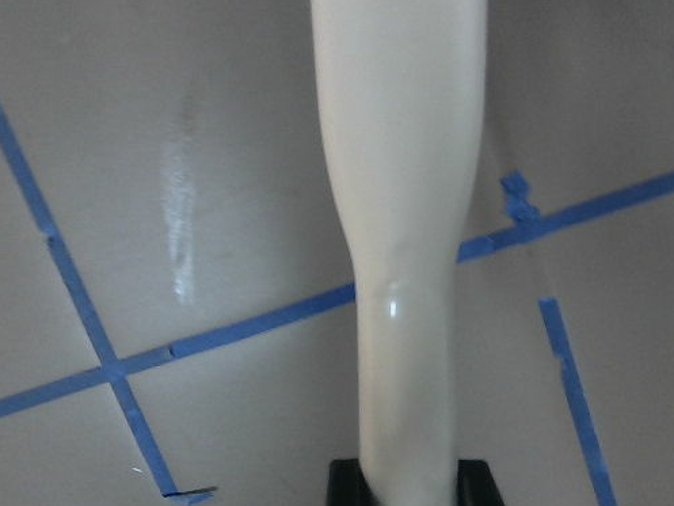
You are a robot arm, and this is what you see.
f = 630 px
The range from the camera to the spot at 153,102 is 0.328 metres.
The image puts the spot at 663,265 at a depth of 0.327 metres.
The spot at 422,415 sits 0.144 metres from the camera.
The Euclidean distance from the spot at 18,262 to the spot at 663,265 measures 0.346 metres.
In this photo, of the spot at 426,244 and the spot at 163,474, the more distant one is the spot at 163,474.
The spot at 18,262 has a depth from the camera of 0.348 metres.
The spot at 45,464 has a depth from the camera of 0.369 metres.
